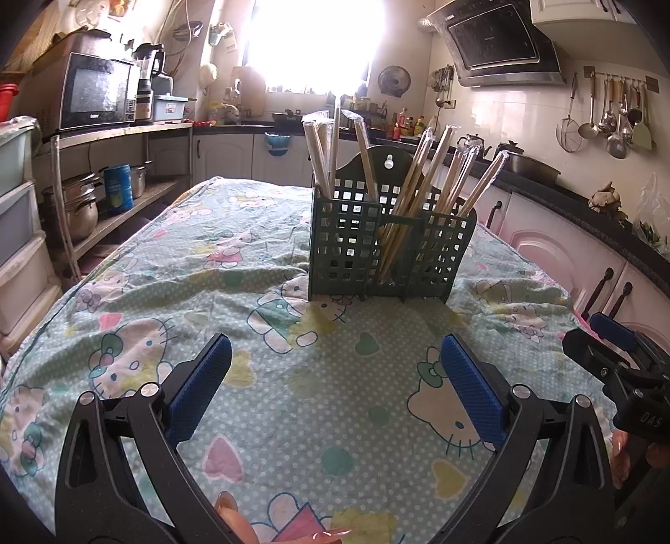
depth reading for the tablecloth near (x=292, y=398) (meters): 0.16
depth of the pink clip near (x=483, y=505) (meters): pink clip not found
